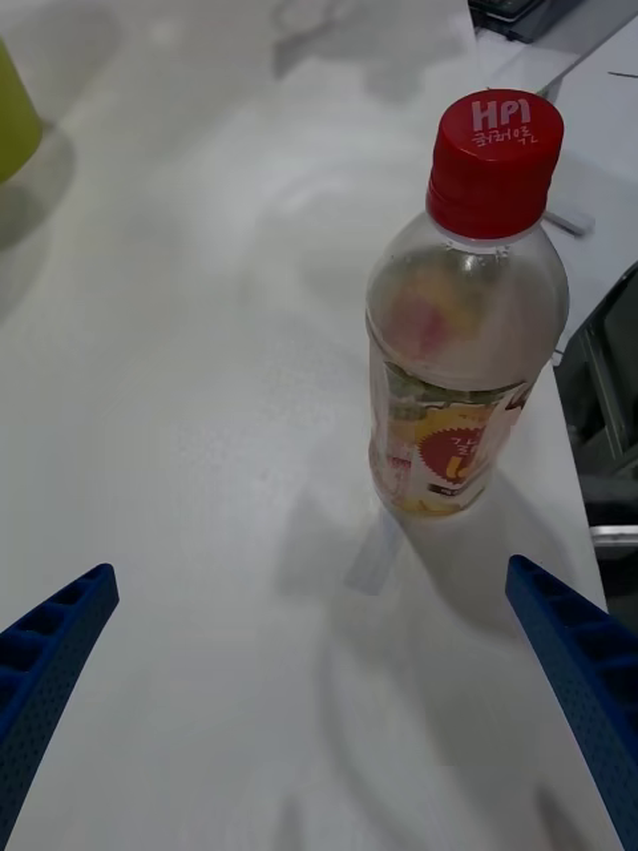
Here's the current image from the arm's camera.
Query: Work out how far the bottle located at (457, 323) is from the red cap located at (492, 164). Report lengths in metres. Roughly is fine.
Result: Approx. 0.05 metres
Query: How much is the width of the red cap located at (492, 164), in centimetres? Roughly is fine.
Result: Approx. 3 centimetres
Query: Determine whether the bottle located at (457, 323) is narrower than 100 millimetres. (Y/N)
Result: Y
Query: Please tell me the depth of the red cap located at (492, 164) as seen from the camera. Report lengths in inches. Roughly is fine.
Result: Approx. 5 inches
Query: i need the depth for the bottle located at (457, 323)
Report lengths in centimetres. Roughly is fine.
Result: Approx. 16 centimetres
